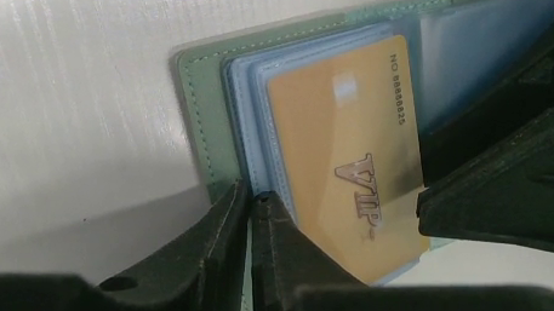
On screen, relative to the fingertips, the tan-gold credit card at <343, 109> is higher.
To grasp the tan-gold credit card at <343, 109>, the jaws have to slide right.
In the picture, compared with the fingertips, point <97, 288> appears lower.
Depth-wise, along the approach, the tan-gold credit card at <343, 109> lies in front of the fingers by 1 inch.
